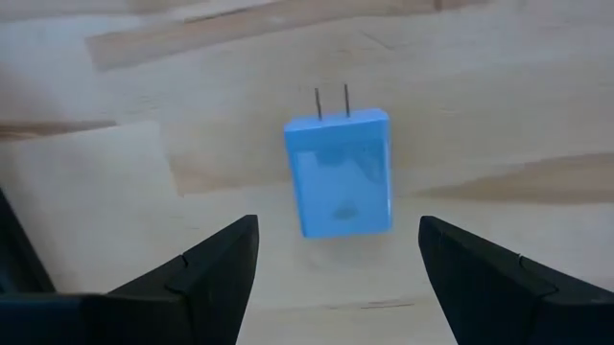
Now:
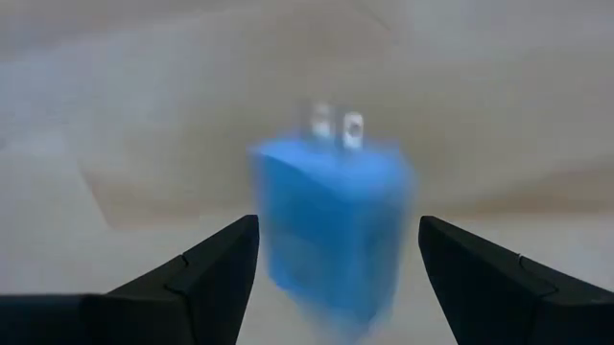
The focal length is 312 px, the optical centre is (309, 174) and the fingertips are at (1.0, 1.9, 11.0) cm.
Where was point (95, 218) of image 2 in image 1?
[170, 188]
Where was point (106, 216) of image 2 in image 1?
[178, 186]
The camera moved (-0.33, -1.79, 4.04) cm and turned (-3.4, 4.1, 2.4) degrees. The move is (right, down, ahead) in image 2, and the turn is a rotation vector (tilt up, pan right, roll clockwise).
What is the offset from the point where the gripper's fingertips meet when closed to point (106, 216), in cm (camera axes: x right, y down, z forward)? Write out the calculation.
Match in image 1: (178, 186)
Lens distortion: small
Without the rotation = (178, 186) rotated by (3.4, -4.1, -2.4) degrees = (151, 174)
Disparity in x = 151 - 106 = 45 px
Pixels from centre = 151 - 309 = -158 px
Depth = (focal length × move right - pixels from centre × move ahead) / disparity = (312 × (-0.33) - (-158) × 4.04) / 45 = (-102.96 - (-638.32)) / 45 = 535.36 / 45 = 11.9 cm
Right of the camera = (x - centre x) × depth / focal length = (106 - 309) × 11.9 / 312 = -7.7 cm
Down from the camera = (y - centre y) × depth / focal length = (216 - 174) × 11.9 / 312 = 1.6 cm
Offset = (right, down, depth) - fingertips = (-7.7, 1.6, 11.9) - (1.0, 1.9, 11.0) = (-8.7, -0.3, 0.9) cm
Would closing now pinch that exact spot? no
